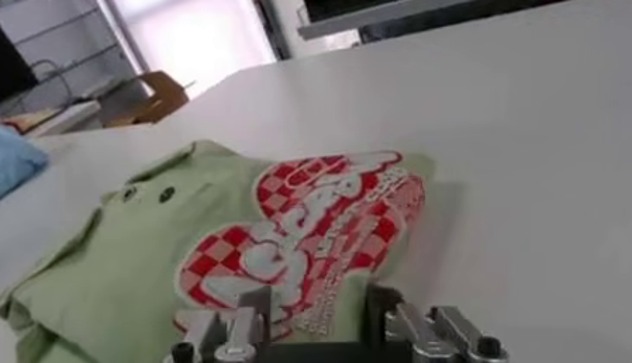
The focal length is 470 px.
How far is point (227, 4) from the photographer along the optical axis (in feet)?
7.607

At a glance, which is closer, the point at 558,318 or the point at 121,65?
the point at 558,318

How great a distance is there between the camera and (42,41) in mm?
2799

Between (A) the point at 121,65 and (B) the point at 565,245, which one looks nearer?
(B) the point at 565,245

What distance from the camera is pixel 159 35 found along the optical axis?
271.9 cm

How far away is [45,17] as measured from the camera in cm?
280.6

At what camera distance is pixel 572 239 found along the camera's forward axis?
20.3 centimetres

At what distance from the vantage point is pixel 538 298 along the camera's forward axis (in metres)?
0.185

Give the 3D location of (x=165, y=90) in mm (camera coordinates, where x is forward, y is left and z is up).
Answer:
(2639, 851, 510)

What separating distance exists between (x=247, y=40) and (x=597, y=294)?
239.2 cm

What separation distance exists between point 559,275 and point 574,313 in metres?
0.020

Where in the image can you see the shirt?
[137, 260]

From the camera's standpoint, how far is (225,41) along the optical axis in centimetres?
248.2

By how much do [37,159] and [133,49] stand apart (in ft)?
7.932

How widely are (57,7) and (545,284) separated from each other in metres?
3.323

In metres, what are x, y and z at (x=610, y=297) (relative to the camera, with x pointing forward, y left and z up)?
(0.173, -0.110, -0.043)

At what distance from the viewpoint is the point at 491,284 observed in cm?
20.0
